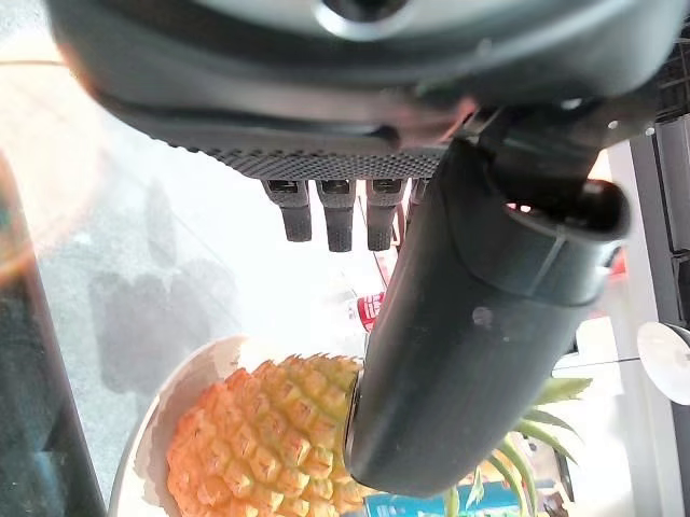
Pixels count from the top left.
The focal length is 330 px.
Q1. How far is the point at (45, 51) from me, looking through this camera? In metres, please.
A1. 0.202

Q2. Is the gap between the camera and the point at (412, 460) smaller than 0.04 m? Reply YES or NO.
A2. NO

